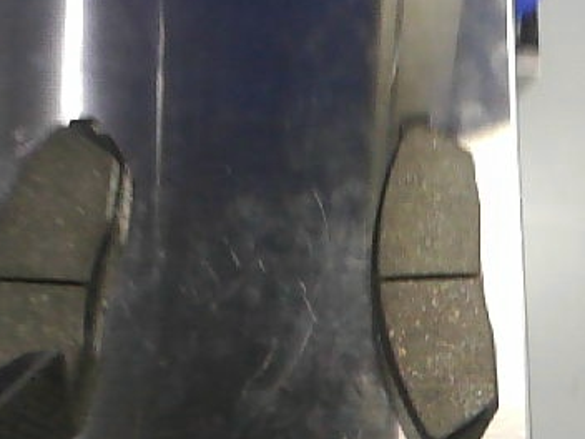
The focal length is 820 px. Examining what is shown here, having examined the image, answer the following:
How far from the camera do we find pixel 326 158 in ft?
0.926

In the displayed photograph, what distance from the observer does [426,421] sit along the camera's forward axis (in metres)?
0.240

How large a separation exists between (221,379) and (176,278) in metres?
0.036

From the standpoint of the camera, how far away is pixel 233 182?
28.1cm

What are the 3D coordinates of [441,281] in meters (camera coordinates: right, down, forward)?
(0.047, 0.020, 0.256)

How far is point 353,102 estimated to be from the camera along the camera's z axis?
28.9cm

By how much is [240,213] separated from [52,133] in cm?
6.5

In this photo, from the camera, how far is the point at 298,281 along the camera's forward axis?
0.268 m

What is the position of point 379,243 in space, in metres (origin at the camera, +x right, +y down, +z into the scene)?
(0.028, 0.008, 0.260)

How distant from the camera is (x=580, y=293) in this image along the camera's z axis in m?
1.058

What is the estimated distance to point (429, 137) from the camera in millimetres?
275

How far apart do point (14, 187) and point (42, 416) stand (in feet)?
0.580

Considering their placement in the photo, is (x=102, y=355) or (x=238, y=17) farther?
(x=238, y=17)

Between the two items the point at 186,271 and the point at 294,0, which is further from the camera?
the point at 294,0

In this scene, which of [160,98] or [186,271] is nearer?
[186,271]

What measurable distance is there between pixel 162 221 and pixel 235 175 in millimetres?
29

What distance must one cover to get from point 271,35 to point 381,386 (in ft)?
0.434

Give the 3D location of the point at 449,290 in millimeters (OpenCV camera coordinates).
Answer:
(49, 22, 255)

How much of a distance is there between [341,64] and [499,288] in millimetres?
98

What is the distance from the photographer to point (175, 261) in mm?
272

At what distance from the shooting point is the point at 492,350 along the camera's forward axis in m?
0.249
